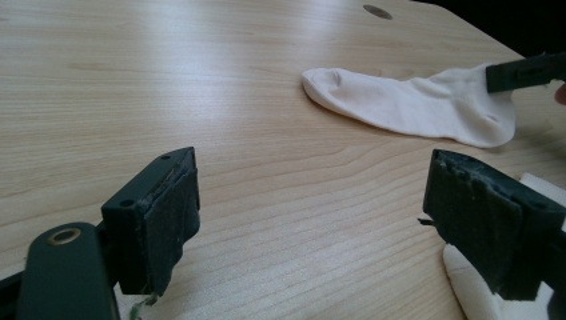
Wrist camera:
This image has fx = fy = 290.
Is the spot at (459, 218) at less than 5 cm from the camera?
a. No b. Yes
a. No
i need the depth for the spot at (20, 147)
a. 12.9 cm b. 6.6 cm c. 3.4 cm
a. 12.9 cm
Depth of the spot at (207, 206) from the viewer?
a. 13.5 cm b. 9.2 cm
a. 13.5 cm
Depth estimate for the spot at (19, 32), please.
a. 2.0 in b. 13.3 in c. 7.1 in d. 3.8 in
c. 7.1 in
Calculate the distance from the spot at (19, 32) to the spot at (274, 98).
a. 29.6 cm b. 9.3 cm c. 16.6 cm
c. 16.6 cm
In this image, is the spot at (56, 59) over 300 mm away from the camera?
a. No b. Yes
a. No
